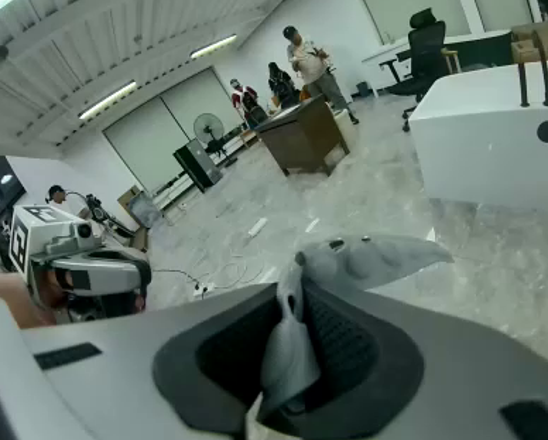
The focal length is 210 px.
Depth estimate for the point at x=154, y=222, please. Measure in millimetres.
4590 millimetres
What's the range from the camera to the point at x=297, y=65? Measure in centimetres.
254.8 centimetres
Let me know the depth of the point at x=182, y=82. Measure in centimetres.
449.4 centimetres
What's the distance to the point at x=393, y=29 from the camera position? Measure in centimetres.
229.9 centimetres
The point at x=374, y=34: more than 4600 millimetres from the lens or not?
nope
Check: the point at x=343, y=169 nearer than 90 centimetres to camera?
nope
